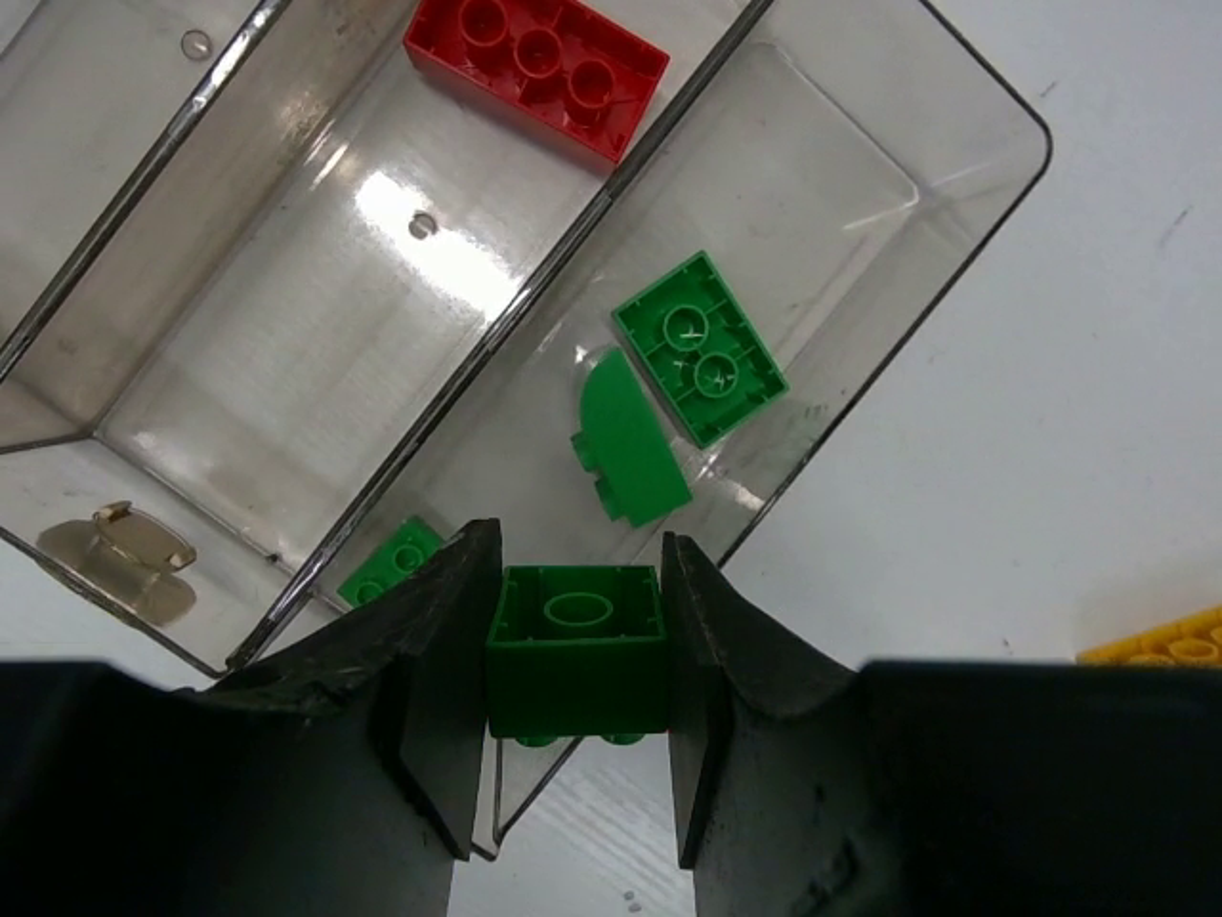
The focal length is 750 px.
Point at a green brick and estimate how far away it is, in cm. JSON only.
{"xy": [405, 553], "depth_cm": 22.8}
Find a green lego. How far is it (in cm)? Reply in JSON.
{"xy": [697, 344], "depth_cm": 21.1}
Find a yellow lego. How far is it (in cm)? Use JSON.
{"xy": [1190, 640], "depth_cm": 25.5}
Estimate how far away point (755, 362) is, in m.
0.216
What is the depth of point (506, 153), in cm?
22.2
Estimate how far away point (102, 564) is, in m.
0.181
